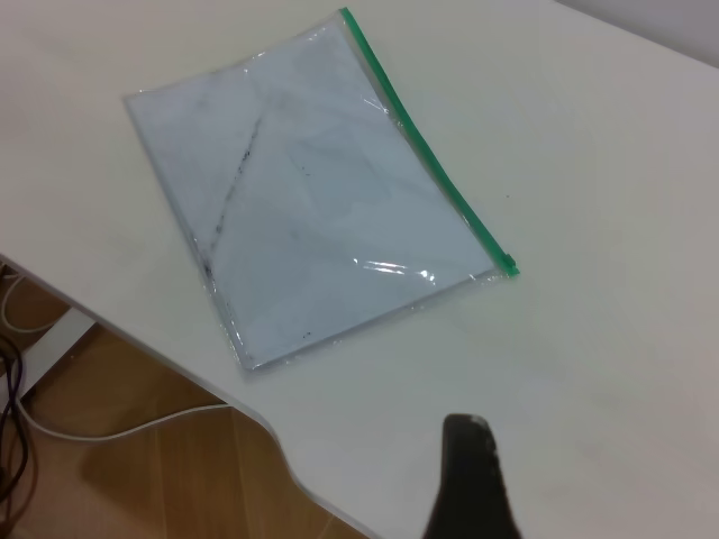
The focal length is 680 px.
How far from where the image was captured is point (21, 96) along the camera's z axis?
2.095 feet

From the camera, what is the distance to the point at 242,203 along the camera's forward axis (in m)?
0.584

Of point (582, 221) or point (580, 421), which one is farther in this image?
point (582, 221)

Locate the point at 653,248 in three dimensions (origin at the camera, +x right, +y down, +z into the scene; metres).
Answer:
(0.253, -0.023, 0.582)

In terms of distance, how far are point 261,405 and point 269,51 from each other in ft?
1.230

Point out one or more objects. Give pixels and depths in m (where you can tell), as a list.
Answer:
- slider (509, 267): 0.563 m
- cable (126, 432)
- bag (315, 202): 0.589 m

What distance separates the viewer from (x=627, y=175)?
24.58 inches

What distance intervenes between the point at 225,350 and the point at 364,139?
24.2cm

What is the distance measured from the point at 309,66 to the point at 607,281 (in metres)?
0.348

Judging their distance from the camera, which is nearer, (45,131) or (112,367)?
(45,131)

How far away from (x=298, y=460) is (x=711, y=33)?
622 millimetres

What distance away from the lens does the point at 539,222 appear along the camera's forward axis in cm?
59.1

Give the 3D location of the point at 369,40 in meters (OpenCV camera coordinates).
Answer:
(0.016, -0.240, 0.704)

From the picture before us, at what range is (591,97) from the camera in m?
0.677

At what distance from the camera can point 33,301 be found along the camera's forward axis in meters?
1.430

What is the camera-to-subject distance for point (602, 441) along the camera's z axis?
489 millimetres

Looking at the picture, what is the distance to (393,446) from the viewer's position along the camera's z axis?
0.479 metres

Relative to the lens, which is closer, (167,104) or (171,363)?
(171,363)
